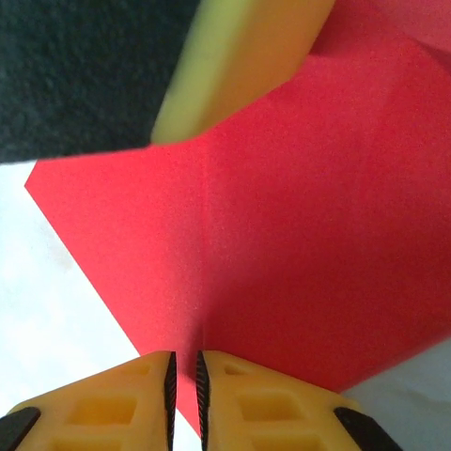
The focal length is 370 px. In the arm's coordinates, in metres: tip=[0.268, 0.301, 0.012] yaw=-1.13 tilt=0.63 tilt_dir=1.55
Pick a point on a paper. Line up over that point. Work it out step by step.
Paper: at (299, 235)
Going straight down, the gripper lands at: (194, 364)
Error right in the picture ≈ 0.026 m
Error up in the picture ≈ 0.038 m
Picture right, in the arm's axes = (cos(yaw), sin(yaw)) = (cos(-1.13), sin(-1.13)) = (0.427, -0.904)
Picture up, in the arm's axes = (-sin(yaw), cos(yaw)) = (0.904, 0.427)
Move = error right * picture right + error up * picture up = 0.026 * (0.427, -0.904) + 0.038 * (0.904, 0.427) = (0.045, -0.007) m
Target = tip + move = (0.268, 0.301) + (0.045, -0.007) = (0.313, 0.294) m
Distance to move = sqrt(0.045^2 + (-0.007)^2) = 0.046 m
Lined up to begin with (within 0.02 m)? 0.046 >= 0.02, so no
